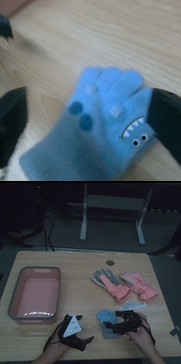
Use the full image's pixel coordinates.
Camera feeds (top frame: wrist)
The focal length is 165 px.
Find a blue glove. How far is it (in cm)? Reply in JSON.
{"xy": [104, 127], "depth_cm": 14.2}
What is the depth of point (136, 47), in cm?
18.8
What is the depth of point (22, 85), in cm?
19.8
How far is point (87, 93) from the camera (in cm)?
16.0
